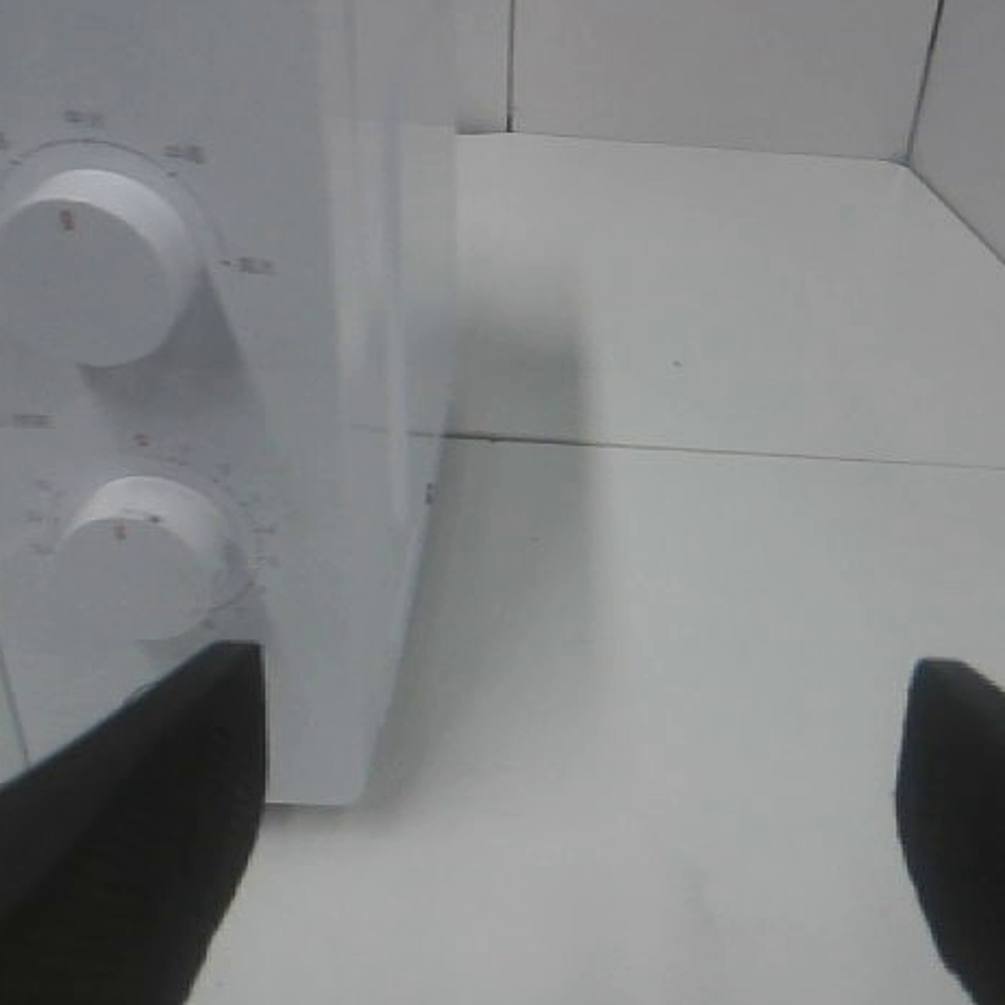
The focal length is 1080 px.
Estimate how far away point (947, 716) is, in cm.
11.0
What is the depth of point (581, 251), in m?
0.821
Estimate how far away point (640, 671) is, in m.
0.405
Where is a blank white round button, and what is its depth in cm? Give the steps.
Pixel: (96, 266)
Edge pixels: (36, 347), (143, 186)
Span in pixels = √((143 - 36)² + (347 - 186)²) = 193 px
Real span ≈ 4.0 cm
Depth = focal length × real span / span in pixels = 1080 × 4.0 / 193 = 22.4 cm
